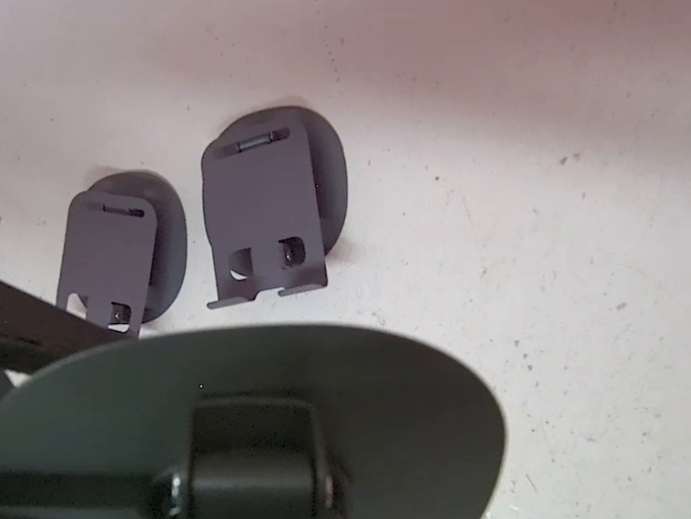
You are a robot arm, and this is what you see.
Please tell me the depth of pixel (371, 267) as seen from the camera. [cm] Just the number.
Answer:
32.9
please estimate depth for pixel (50, 30)
[cm] Just the number.
Answer:
40.8
Of pixel (65, 179) and pixel (628, 107), which lies nearer to the camera?
Answer:
pixel (628, 107)
Estimate how far pixel (478, 173) lies from pixel (628, 107) in the physical scene. [cm] Just the number.
Answer:
6.4
